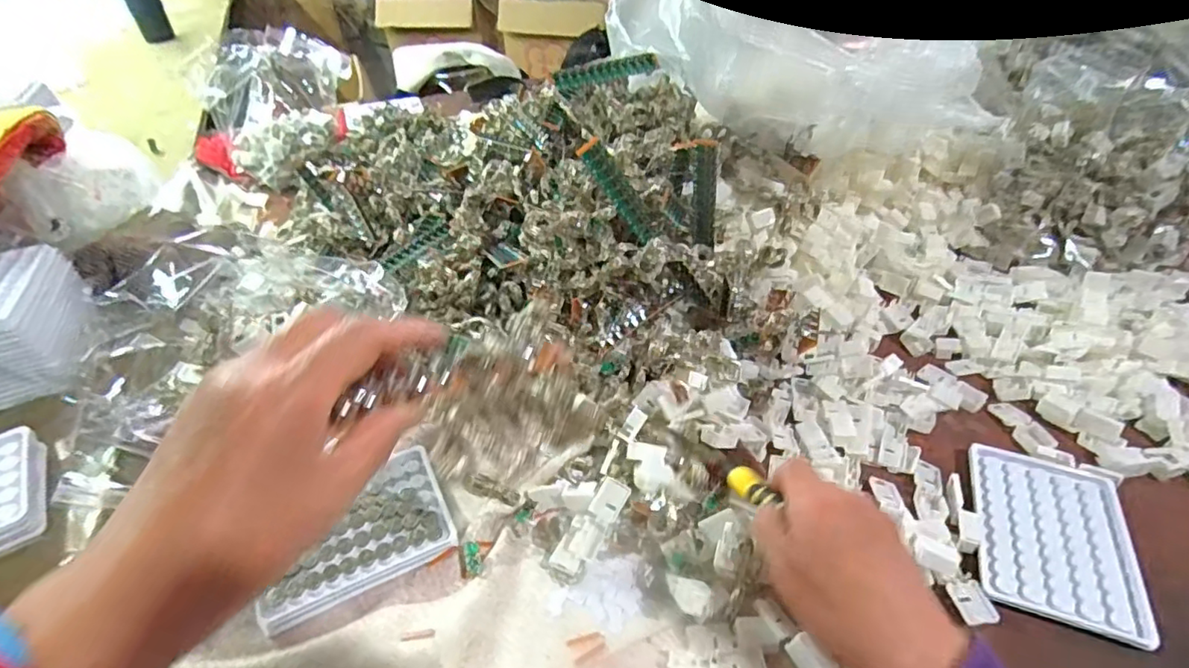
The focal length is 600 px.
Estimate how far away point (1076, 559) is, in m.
0.408
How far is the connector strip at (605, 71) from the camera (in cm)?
61.9
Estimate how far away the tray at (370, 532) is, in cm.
42.5
